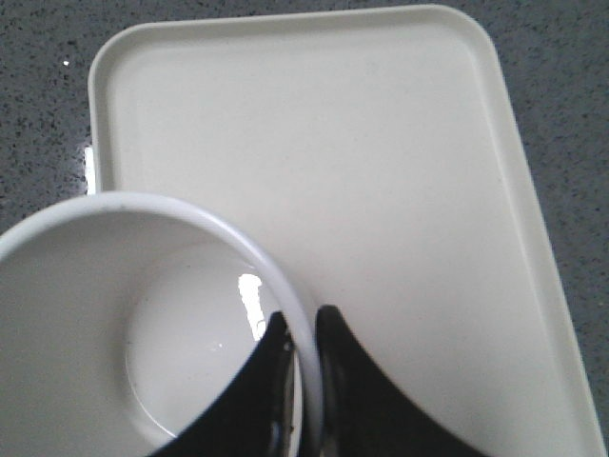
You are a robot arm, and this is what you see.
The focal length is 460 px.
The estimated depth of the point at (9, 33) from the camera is 247 mm.
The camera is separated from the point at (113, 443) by 142 mm.
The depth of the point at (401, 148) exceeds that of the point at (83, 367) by 108 mm.
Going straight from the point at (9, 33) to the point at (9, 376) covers 202 mm.
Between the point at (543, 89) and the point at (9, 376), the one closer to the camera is the point at (9, 376).
